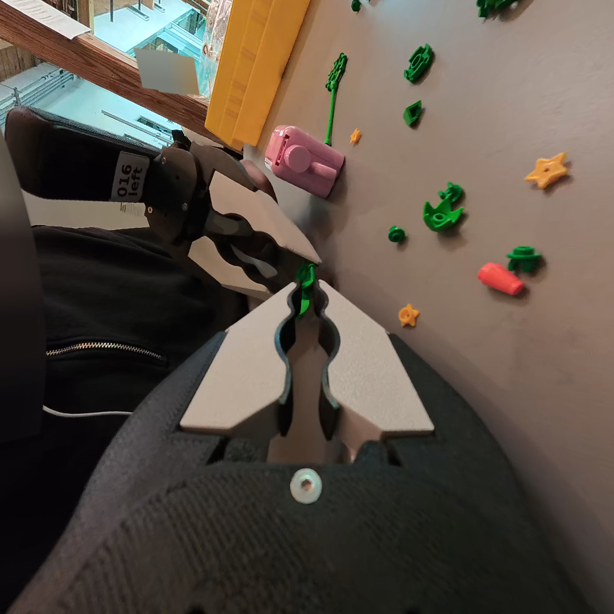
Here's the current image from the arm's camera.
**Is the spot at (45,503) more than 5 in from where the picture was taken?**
Yes

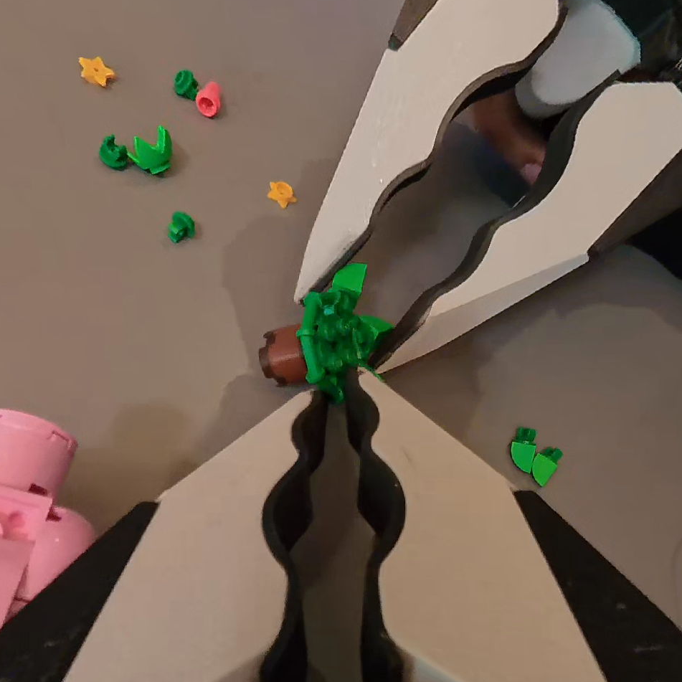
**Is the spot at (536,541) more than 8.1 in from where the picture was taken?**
No

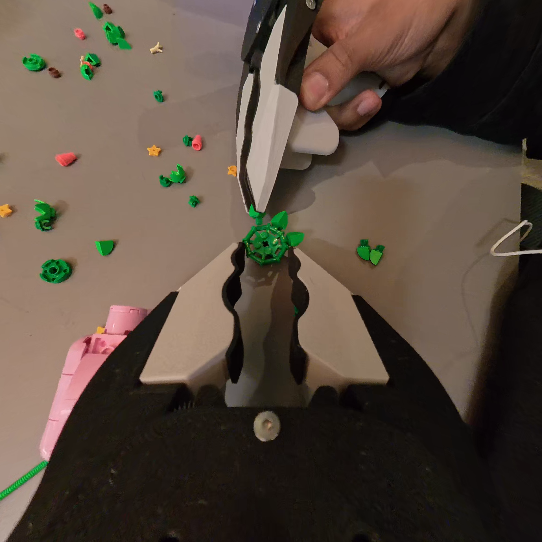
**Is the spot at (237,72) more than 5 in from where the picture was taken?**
Yes

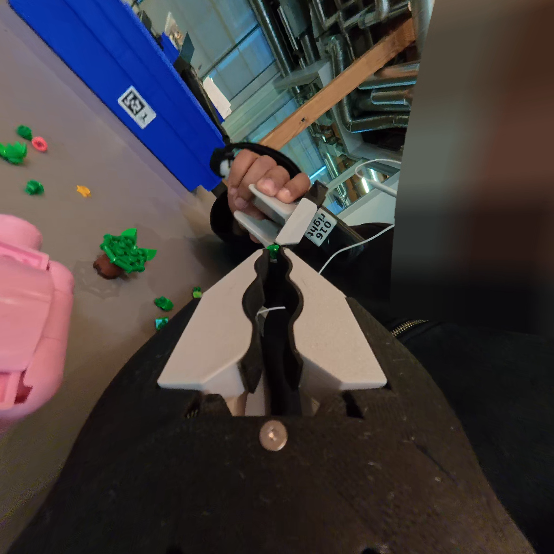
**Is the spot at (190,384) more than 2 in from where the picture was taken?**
Yes

